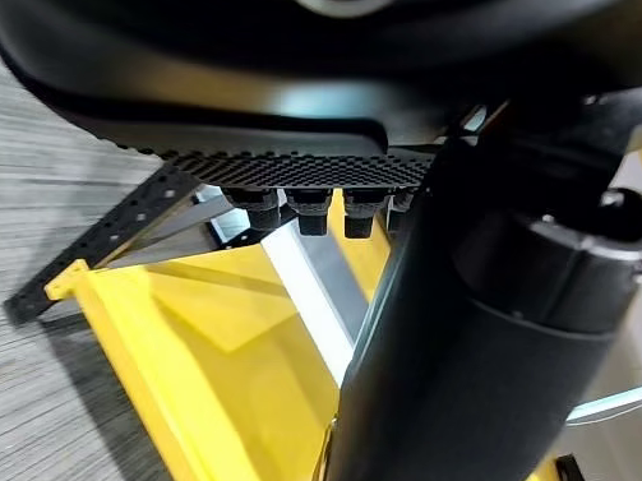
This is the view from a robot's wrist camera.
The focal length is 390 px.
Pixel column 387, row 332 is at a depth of 0.08 m.
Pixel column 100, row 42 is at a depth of 0.05 m.
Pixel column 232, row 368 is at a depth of 0.64 m.
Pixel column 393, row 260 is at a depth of 0.09 m.
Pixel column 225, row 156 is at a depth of 0.08 m.
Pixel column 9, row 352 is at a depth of 0.59 m.
